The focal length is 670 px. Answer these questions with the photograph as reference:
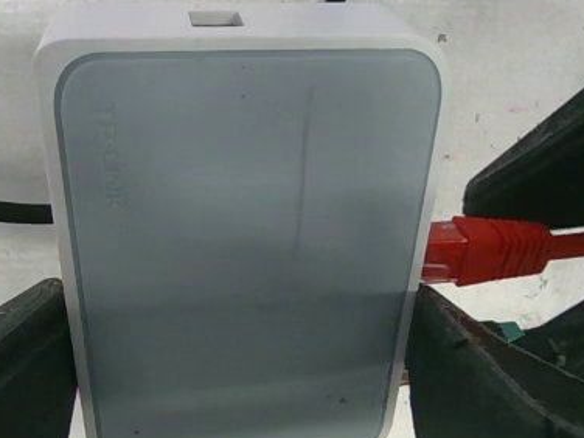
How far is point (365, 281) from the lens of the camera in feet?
0.437

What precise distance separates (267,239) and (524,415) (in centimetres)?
5.9

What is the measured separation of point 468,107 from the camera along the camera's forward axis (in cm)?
29.2

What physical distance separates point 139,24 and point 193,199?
0.101 feet

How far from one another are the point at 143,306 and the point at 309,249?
33 millimetres

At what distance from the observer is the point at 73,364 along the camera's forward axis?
13.6 centimetres

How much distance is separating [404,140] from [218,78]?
1.37 inches

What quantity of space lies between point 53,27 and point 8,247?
128 mm

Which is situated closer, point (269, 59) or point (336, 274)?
point (269, 59)

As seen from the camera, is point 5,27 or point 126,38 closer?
point 126,38

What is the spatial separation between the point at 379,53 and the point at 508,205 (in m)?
0.063

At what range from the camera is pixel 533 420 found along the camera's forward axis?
0.077 m

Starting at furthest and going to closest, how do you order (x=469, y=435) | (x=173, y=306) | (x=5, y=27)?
(x=5, y=27) → (x=173, y=306) → (x=469, y=435)

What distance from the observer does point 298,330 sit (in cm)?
13.6

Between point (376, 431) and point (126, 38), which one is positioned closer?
point (126, 38)

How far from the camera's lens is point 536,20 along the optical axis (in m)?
0.297

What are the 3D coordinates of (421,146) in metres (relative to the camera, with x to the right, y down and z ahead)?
(0.023, -0.013, 0.121)

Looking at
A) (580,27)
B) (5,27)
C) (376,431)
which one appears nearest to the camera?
(376,431)

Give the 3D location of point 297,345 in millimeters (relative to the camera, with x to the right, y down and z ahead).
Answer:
(1, 26, 139)

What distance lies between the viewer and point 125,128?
10.8cm

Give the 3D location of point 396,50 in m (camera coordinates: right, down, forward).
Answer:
(0.017, -0.028, 0.111)

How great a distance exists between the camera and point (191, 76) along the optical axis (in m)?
0.106

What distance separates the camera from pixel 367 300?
0.136 meters
